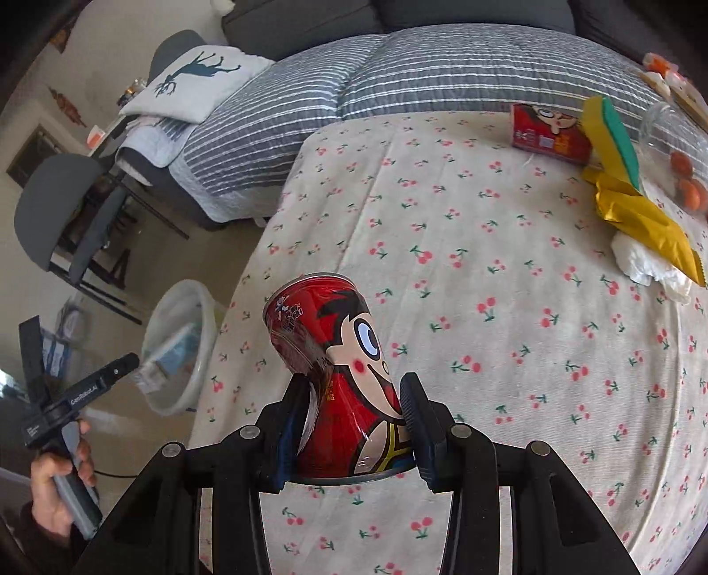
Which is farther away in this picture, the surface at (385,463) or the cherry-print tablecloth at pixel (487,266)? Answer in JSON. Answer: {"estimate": "cherry-print tablecloth at pixel (487,266)"}
